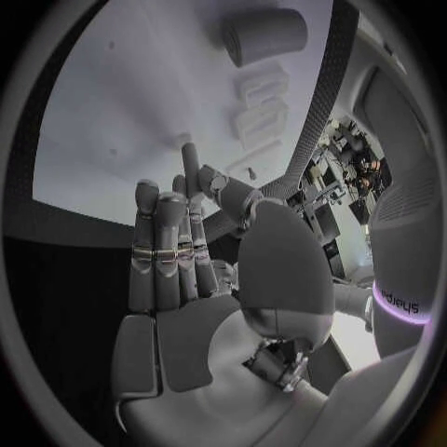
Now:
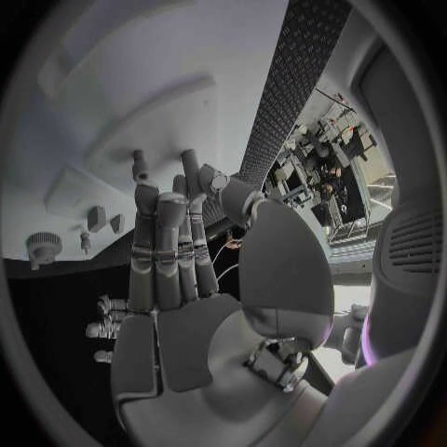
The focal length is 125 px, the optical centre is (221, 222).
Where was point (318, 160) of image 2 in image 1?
[353, 154]
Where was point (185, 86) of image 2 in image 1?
[271, 142]
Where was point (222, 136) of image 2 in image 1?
[279, 157]
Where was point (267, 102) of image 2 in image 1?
[300, 138]
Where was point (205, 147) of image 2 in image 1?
[271, 162]
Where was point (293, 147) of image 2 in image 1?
[327, 142]
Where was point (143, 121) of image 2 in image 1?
[254, 154]
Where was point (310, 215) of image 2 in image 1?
[347, 213]
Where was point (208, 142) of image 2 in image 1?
[273, 160]
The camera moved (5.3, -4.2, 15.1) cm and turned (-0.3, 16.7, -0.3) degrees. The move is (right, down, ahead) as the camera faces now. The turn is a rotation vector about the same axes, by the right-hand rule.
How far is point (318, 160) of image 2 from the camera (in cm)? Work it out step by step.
Match in image 1: (353, 154)
Lens distortion: too large to triangulate
Depth ~ 185.2 cm
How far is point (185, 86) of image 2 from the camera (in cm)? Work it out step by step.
Match in image 1: (271, 142)
Lens distortion: too large to triangulate
Depth ~ 6.2 cm
